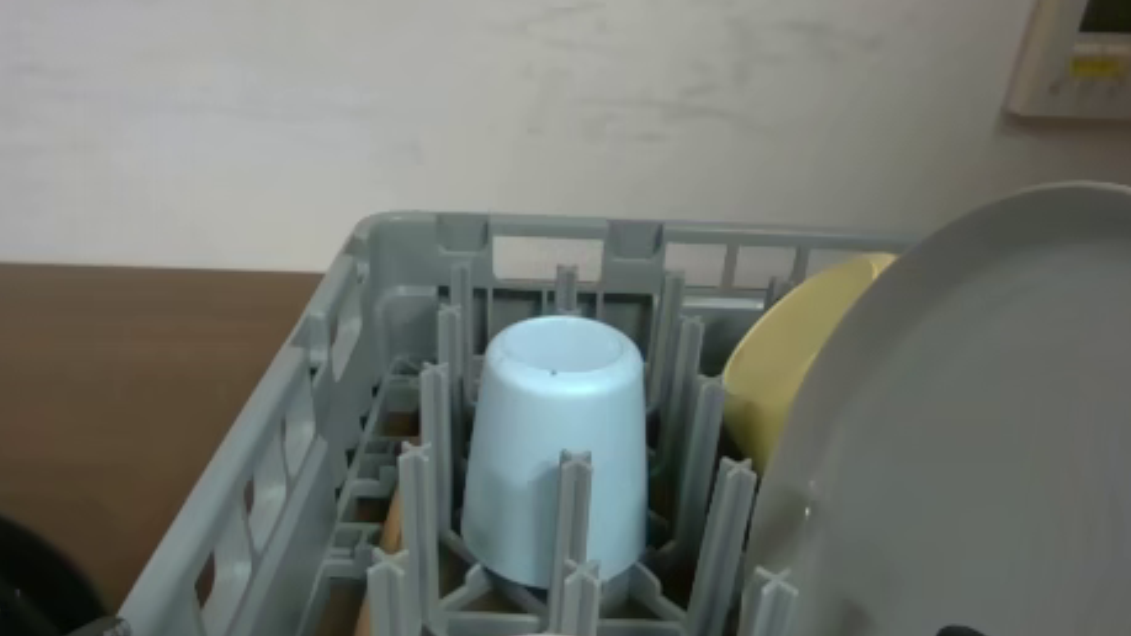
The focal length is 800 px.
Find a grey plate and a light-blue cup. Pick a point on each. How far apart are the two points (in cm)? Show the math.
Grey plate: pixel (1038, 484), depth ≈ 20.3 cm
Light-blue cup: pixel (563, 400), depth ≈ 27.7 cm
Difference across the image ≈ 11.9 cm
Depth difference = 27.7 − 20.3 = 7.4 cm
Straight-line distance = √(difference across the image² + depth difference²) = √(11.9² + 7.4²) = 14.0 cm
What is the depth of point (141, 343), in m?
0.52
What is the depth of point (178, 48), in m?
0.55
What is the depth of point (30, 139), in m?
0.58
